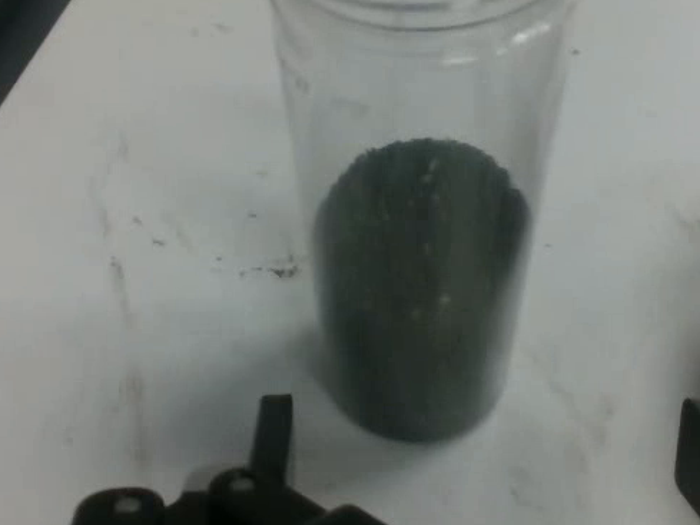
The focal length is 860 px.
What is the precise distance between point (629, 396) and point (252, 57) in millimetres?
229

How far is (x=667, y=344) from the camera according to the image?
0.304 meters

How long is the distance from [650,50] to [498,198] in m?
0.229

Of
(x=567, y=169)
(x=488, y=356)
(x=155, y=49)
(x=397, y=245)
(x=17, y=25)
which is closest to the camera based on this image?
(x=397, y=245)

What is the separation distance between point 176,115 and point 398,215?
0.214 m

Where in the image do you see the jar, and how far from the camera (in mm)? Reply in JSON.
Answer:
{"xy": [423, 209], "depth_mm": 198}

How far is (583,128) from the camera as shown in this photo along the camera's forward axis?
37.0cm

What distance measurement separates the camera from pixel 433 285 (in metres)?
0.220

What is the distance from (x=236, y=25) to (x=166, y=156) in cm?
9.0

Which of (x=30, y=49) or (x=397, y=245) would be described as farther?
(x=30, y=49)

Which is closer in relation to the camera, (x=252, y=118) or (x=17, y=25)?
(x=252, y=118)

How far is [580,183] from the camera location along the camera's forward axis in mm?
351

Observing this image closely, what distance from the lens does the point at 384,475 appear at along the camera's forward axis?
279mm

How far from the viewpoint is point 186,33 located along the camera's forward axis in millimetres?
420

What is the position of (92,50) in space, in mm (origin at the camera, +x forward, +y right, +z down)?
(415, -123, -102)

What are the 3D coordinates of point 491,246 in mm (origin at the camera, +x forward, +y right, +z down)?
(216, 35, -4)

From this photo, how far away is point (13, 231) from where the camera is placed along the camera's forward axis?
1.148ft

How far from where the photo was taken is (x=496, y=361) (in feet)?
0.879
